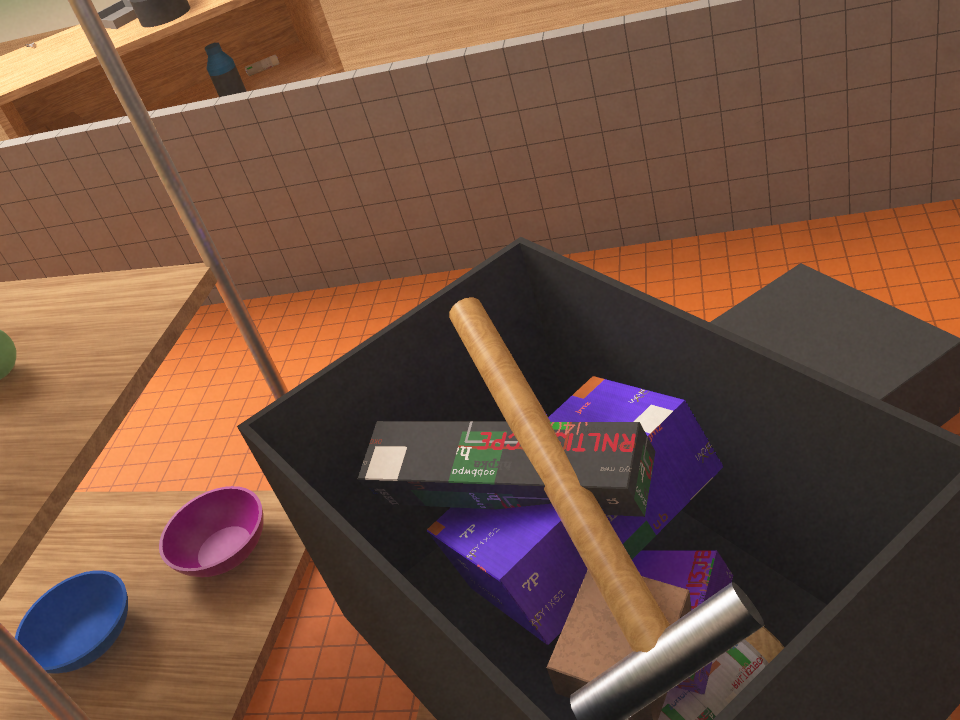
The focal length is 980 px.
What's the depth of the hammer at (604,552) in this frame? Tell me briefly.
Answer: Approximately 556 mm.
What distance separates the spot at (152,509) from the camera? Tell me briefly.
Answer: About 944 mm from the camera.
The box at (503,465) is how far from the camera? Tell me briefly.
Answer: 617 mm.
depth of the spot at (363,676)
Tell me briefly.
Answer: It's about 752 mm away.
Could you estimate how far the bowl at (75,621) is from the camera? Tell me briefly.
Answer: Looks like 850 mm.
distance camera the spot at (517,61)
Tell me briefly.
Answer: The depth is 979 mm.
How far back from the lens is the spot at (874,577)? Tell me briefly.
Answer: The depth is 456 mm.
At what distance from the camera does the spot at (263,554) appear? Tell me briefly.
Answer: The depth is 860 mm.
